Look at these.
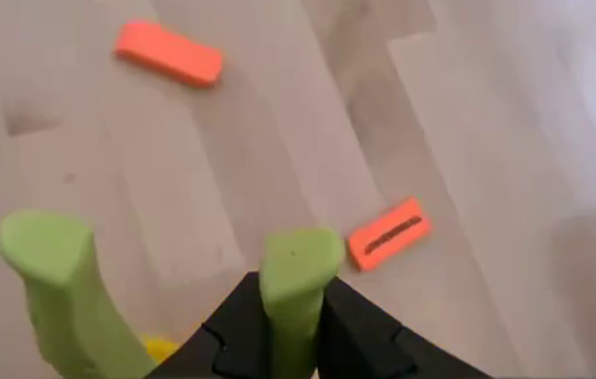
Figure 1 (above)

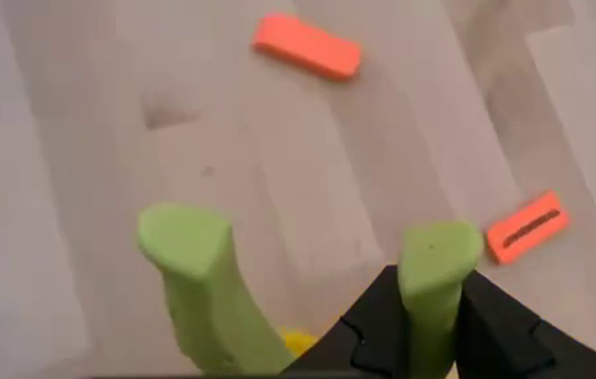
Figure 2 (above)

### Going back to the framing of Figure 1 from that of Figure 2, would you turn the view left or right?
right

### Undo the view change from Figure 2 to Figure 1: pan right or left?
left

